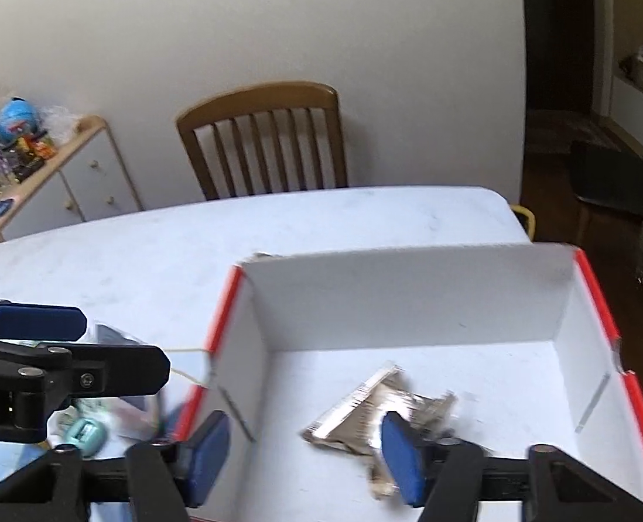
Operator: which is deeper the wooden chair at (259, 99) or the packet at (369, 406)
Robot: The wooden chair
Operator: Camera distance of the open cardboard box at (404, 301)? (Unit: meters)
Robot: 0.358 m
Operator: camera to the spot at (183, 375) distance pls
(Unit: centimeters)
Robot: 40.7 cm
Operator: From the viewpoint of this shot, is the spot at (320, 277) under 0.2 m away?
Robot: No
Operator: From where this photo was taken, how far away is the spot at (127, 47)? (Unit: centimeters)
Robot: 110.2 cm
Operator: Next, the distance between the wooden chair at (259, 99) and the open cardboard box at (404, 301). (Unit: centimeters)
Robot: 91.4 cm
